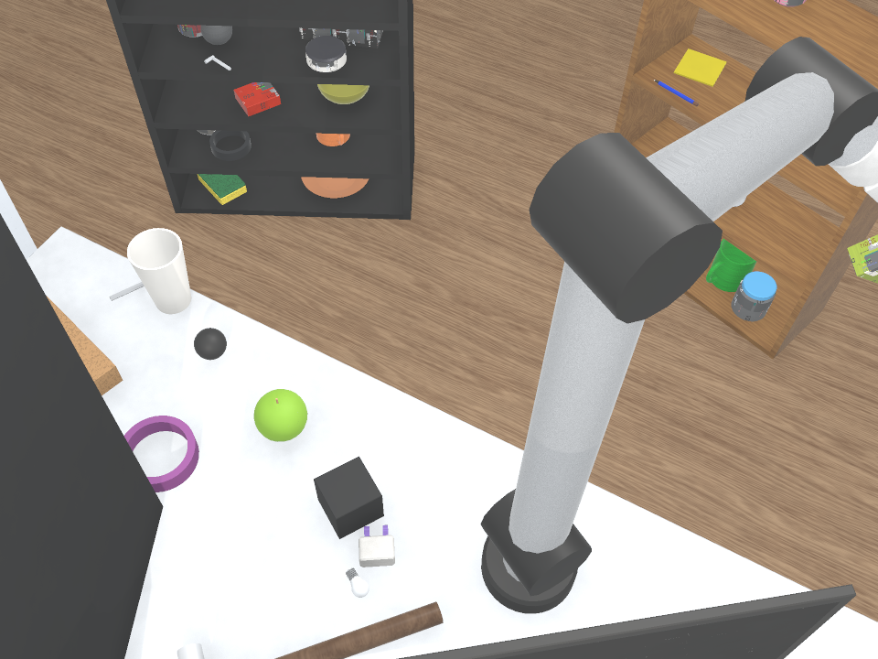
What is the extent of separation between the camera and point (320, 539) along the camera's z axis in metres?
1.111

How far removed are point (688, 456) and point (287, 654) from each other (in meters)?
1.167

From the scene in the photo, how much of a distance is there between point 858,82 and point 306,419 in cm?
72.1

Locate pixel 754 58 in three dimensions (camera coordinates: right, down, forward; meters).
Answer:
(0.912, -0.783, 2.685)

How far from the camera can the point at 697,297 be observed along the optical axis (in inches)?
85.51

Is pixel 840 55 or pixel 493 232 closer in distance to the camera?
pixel 840 55

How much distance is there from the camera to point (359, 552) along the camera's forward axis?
1078 millimetres

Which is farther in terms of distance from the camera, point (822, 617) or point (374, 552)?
point (374, 552)

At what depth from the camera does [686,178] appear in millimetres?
612

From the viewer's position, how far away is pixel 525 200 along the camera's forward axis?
2.357 metres

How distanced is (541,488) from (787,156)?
356 millimetres

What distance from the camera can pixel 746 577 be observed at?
1.092 meters

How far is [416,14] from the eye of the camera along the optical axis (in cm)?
277.9

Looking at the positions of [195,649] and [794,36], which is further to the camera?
[794,36]

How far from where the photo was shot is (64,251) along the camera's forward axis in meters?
1.357

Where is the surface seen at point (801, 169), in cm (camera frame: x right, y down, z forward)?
(68.7, -30.3, 176.3)

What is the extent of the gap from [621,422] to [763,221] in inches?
20.76
